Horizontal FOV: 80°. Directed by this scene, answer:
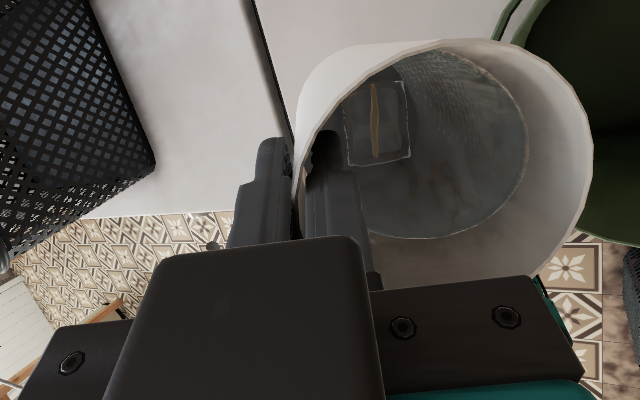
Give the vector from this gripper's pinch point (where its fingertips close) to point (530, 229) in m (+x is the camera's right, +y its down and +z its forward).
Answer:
(0.089, 0.027, -0.008)

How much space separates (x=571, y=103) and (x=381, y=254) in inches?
3.83

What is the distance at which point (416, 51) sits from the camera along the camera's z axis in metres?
0.105

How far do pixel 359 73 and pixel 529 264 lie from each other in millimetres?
96

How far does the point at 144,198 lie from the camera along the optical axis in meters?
0.723

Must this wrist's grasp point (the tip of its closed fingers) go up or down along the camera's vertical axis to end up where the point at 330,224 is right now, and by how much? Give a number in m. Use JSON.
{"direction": "down", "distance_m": 0.022}

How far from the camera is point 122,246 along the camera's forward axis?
7.974 feet

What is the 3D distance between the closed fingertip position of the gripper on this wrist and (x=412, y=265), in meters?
0.068

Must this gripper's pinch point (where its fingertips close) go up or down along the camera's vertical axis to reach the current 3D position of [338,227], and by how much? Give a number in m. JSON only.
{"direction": "down", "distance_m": 0.022}

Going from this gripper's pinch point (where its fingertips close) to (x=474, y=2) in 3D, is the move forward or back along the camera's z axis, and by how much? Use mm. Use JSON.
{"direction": "forward", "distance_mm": 212}

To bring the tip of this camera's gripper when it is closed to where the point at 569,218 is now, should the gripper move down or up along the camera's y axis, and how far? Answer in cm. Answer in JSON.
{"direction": "down", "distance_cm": 2.2}

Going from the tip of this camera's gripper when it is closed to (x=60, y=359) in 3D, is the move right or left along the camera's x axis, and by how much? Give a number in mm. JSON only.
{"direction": "left", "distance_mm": 42}

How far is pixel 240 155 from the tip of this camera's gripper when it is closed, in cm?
43.7

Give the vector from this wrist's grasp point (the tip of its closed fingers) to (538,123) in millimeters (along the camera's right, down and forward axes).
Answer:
(87, -13, -16)

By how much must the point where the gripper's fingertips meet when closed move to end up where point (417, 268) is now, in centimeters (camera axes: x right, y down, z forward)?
(5.0, 4.6, 1.5)

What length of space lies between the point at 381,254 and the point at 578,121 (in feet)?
0.311

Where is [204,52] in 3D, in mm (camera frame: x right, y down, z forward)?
(-158, -202, 525)

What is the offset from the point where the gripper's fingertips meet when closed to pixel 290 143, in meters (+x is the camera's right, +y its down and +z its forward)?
(-0.036, -0.066, 0.390)

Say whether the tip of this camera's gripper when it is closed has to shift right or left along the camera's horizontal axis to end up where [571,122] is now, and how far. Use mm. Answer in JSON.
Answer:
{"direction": "right", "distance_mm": 87}

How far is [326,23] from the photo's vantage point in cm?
43.8
